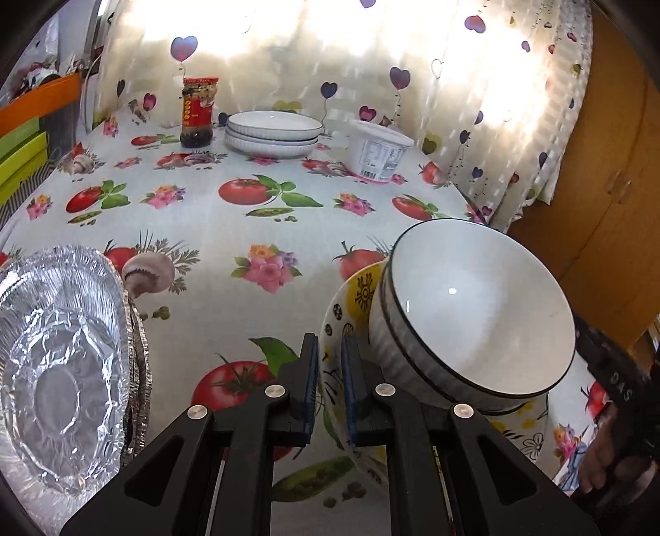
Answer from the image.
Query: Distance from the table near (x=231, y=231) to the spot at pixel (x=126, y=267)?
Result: ~11.0 cm.
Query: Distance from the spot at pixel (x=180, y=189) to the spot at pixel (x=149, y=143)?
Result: ~26.5 cm.
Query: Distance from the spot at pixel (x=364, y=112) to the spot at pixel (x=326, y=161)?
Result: ~26.2 cm.
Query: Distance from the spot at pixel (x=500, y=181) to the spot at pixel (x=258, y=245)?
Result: ~91.4 cm.
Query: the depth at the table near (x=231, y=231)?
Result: ~23.5 cm.
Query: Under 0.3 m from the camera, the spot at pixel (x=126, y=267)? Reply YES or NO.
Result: YES.
